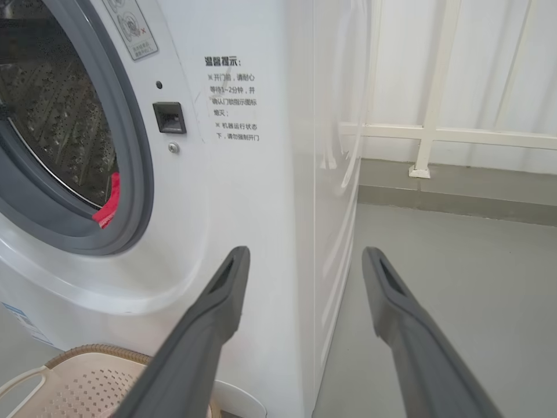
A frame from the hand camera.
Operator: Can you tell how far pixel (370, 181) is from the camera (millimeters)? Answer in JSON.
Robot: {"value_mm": 957}
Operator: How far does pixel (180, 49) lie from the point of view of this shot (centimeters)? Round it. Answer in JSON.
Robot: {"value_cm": 15}
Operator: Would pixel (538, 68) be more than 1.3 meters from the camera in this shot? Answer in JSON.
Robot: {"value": false}
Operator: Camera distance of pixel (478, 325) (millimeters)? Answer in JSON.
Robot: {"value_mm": 541}
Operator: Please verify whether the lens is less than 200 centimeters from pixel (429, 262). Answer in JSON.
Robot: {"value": true}
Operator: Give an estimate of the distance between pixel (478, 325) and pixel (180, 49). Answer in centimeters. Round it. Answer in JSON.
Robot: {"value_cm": 68}
